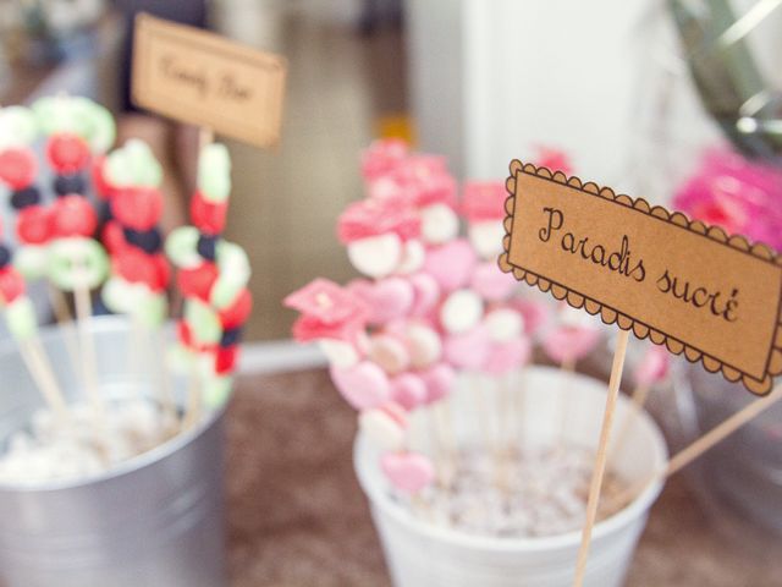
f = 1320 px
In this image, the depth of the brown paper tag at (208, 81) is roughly 0.66 metres.
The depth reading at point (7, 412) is 0.71 metres.
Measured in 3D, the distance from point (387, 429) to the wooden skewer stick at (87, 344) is 0.18 metres.
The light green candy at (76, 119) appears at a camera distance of 0.66 metres.
